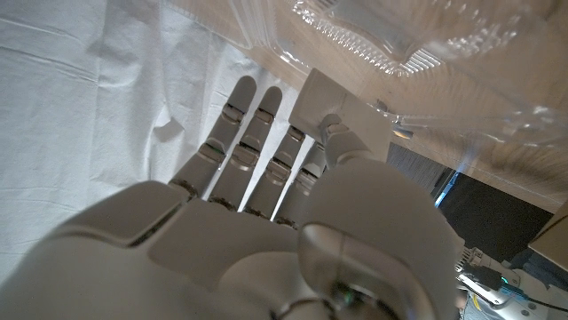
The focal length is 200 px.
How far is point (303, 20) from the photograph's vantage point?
189mm

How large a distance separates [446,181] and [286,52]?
1.841 metres

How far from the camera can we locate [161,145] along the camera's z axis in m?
0.498

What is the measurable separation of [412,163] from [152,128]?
6.327 ft

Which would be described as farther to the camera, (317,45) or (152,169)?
(152,169)

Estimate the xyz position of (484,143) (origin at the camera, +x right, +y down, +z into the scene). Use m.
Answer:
(0.277, -0.026, 0.267)

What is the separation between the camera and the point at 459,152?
0.387m

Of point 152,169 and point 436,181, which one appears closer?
point 152,169

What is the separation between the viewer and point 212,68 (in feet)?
1.705

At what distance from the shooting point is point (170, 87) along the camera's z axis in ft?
1.557

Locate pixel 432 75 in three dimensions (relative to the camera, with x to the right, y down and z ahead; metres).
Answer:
(0.133, -0.072, 0.171)

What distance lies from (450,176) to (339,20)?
6.239 ft

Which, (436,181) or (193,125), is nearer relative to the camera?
(193,125)

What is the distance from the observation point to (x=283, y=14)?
0.196 meters

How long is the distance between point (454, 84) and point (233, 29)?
0.341m

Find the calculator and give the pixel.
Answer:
[342, 108]

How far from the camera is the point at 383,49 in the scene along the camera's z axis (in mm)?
170

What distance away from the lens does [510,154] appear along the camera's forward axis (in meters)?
0.255
